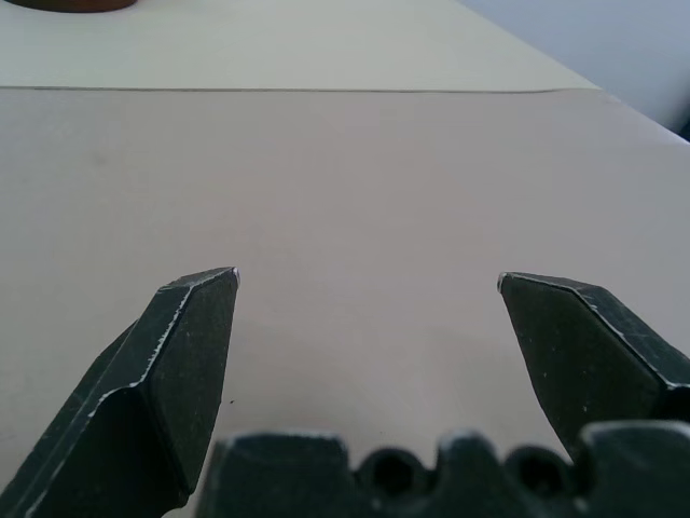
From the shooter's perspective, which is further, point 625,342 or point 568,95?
point 568,95

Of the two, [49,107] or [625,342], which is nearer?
[625,342]

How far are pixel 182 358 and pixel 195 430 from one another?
13 mm

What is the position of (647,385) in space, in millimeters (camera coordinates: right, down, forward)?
(42, 18, 59)

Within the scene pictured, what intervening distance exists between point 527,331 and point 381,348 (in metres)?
0.04

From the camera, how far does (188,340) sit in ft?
0.23

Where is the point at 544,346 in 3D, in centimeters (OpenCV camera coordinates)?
(4.0, 1.8, 8.4)

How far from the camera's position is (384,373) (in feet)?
0.38

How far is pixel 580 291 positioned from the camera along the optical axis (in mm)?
74

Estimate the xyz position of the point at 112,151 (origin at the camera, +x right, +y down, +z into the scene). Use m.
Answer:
(-0.100, -0.046, 0.185)

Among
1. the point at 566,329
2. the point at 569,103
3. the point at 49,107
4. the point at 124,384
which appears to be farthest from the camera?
the point at 569,103

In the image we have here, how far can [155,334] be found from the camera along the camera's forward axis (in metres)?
0.06

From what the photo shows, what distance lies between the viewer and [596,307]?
70 millimetres

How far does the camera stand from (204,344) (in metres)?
0.08

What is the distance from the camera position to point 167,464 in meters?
0.06

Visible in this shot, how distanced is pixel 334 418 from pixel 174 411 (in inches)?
1.95

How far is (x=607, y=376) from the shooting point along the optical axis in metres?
0.07

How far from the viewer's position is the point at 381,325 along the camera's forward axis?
129 millimetres

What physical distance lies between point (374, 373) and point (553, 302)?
0.05m

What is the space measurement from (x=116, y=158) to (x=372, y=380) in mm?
145

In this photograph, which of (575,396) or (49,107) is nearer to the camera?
(575,396)

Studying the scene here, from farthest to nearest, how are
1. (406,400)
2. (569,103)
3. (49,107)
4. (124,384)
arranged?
(569,103) → (49,107) → (406,400) → (124,384)

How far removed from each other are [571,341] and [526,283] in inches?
0.72
